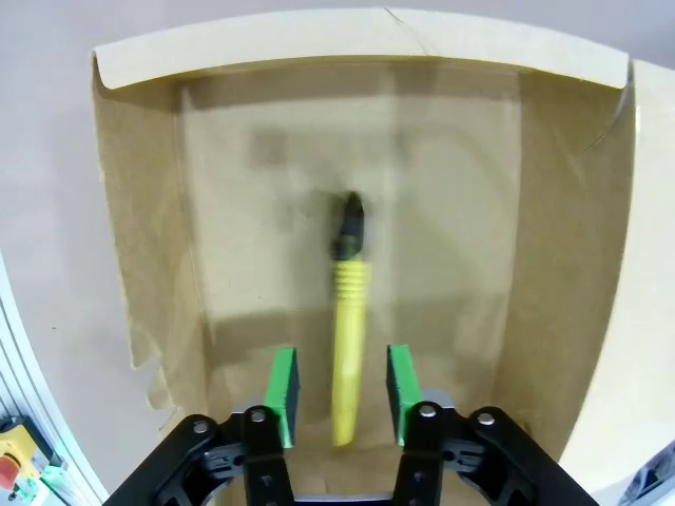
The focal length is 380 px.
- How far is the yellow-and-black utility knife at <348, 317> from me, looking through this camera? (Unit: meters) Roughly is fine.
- approximately 0.18 meters
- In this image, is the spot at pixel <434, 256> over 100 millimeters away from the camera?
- yep
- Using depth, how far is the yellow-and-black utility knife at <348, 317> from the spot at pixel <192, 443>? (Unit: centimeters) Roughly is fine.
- approximately 11 centimeters
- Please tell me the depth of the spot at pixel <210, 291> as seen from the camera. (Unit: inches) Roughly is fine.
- approximately 8 inches
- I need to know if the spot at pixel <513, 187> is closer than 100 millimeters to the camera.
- nope
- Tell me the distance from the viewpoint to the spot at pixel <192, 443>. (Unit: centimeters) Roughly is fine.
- approximately 9 centimeters
